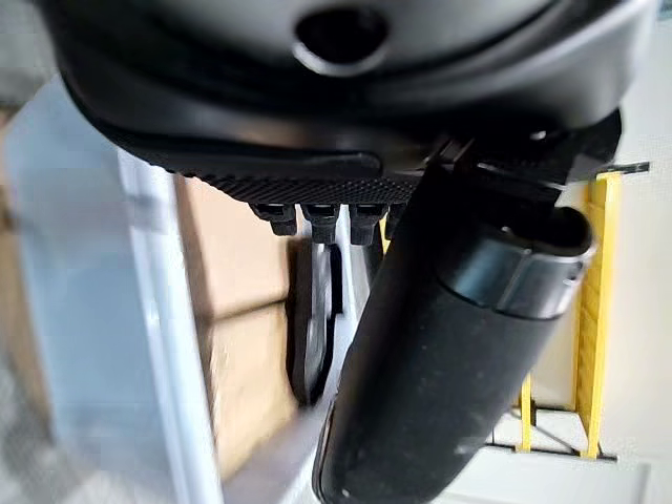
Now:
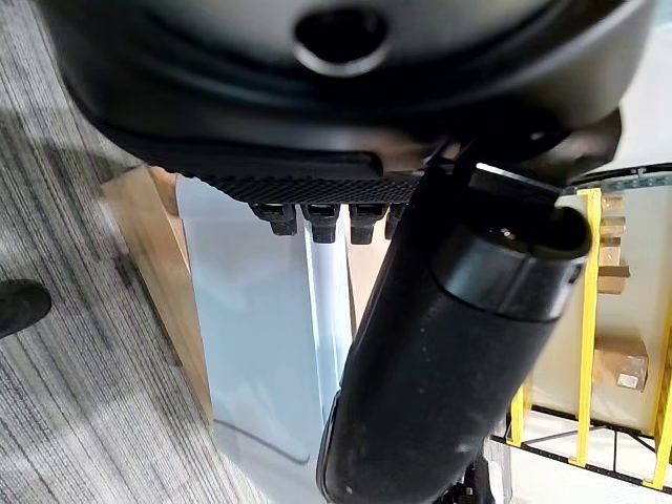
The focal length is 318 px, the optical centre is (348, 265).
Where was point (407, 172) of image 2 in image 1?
on the gripper
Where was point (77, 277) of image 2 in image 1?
out of view
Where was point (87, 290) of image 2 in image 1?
out of view
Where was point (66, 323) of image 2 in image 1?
out of view
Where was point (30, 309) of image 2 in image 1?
out of view
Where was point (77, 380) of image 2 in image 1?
out of view
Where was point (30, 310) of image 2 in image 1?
out of view
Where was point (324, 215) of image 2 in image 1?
on the gripper
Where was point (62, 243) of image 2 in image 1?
out of view
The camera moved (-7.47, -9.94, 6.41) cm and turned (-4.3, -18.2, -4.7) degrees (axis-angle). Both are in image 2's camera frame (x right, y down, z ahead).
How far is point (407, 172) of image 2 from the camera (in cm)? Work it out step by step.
In image 1: it moves with the camera, so can't triangulate
Estimated depth ~ 7.1 cm
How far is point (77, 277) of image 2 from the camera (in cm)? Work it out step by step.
In image 1: out of view, so can't triangulate
Estimated depth ~ 50.0 cm
